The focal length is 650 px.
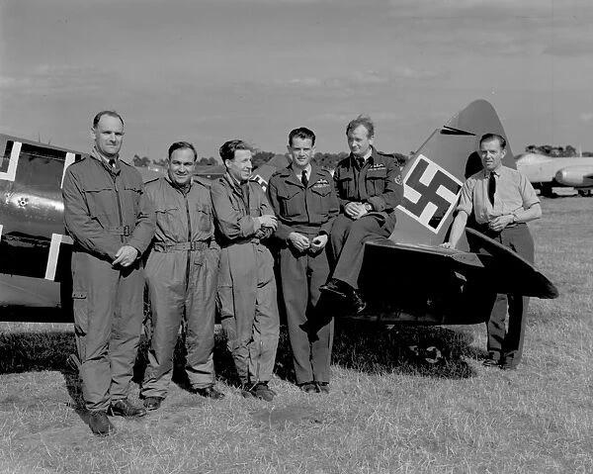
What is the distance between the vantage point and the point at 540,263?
12.8m

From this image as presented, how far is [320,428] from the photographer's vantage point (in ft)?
14.6

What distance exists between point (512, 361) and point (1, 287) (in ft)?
14.5

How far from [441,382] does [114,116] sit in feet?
11.2

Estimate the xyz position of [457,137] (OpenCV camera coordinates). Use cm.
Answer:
(164, -102, 658)

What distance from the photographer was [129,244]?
4.28 m

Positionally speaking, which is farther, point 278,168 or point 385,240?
point 278,168

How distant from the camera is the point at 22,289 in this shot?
4.87 meters

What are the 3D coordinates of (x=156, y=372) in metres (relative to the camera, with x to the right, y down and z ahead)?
(-1.04, 1.01, 4.80)

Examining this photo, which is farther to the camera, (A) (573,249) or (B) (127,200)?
(A) (573,249)

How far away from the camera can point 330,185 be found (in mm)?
5105

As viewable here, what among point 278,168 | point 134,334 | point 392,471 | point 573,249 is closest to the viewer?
point 392,471

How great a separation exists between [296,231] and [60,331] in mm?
3900

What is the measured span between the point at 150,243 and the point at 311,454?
186cm

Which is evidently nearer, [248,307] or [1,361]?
[248,307]

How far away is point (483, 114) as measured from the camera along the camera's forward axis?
6.70 meters

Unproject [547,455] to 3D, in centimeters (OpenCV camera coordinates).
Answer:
(155, 135, 400)

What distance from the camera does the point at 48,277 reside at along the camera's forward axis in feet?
16.1

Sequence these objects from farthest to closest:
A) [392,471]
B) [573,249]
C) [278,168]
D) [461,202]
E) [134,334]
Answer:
1. [573,249]
2. [278,168]
3. [461,202]
4. [134,334]
5. [392,471]

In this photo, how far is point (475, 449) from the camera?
4059 mm

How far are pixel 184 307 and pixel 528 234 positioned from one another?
10.2 ft

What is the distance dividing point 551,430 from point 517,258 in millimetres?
1311

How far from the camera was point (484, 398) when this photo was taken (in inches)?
201
